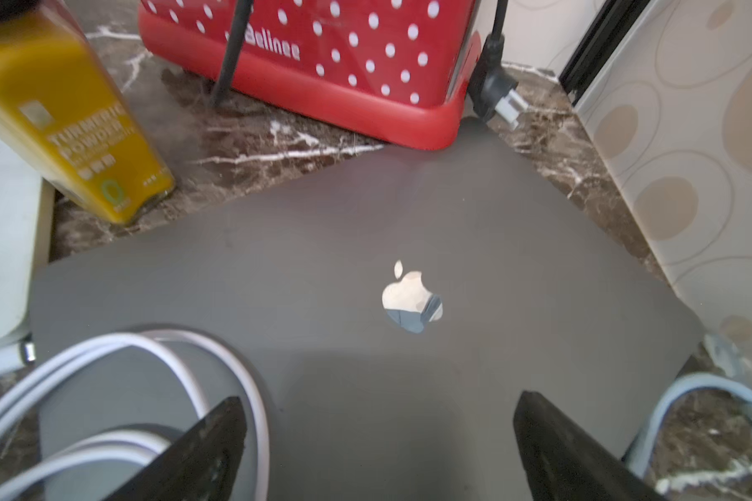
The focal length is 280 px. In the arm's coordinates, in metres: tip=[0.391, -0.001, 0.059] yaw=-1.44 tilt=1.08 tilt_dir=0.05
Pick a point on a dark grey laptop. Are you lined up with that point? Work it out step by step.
Dark grey laptop: pixel (373, 217)
Spot straight below the gripper: (372, 420)
Offset right in the image ≈ -0.002 m
Offset up in the image ≈ 0.104 m
Image right, in the arm's axes = (cos(yaw), sin(yaw)) = (cos(-1.44), sin(-1.44)) = (0.130, -0.991)
Image up, in the arm's axes = (-sin(yaw), cos(yaw)) = (0.991, 0.130)
Move = offset right × image right + offset up × image up = -0.002 × (0.130, -0.991) + 0.104 × (0.991, 0.130) = (0.103, 0.016) m
New position = tip + move = (0.391, -0.001) + (0.103, 0.016) = (0.494, 0.015) m
Distance to move = √(0.103² + 0.016²) = 0.104 m
Lined up (within 0.02 m)? 0.104 ≥ 0.02, so no
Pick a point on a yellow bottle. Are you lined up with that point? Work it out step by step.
Yellow bottle: pixel (69, 121)
Spot straight below the gripper: (372, 420)
Offset right in the image ≈ -0.138 m
Offset up in the image ≈ 0.095 m
Image right, in the arm's axes = (cos(yaw), sin(yaw)) = (cos(-1.44), sin(-1.44)) = (0.130, -0.991)
Image up, in the arm's axes = (-sin(yaw), cos(yaw)) = (0.991, 0.130)
Move = offset right × image right + offset up × image up = -0.138 × (0.130, -0.991) + 0.095 × (0.991, 0.130) = (0.076, 0.149) m
New position = tip + move = (0.391, -0.001) + (0.076, 0.149) = (0.467, 0.148) m
Distance to move = √(0.076² + 0.149²) = 0.167 m
Lined up (within 0.02 m)? 0.167 ≥ 0.02, so no
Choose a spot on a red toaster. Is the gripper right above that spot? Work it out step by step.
Red toaster: pixel (329, 52)
Spot straight below the gripper: (372, 420)
Offset right in the image ≈ -0.039 m
Offset up in the image ≈ 0.191 m
Image right, in the arm's axes = (cos(yaw), sin(yaw)) = (cos(-1.44), sin(-1.44)) = (0.130, -0.991)
Image up, in the arm's axes = (-sin(yaw), cos(yaw)) = (0.991, 0.130)
Move = offset right × image right + offset up × image up = -0.039 × (0.130, -0.991) + 0.191 × (0.991, 0.130) = (0.184, 0.063) m
New position = tip + move = (0.391, -0.001) + (0.184, 0.063) = (0.575, 0.062) m
Distance to move = √(0.184² + 0.063²) = 0.194 m
Lined up (within 0.02 m)? 0.194 ≥ 0.02, so no
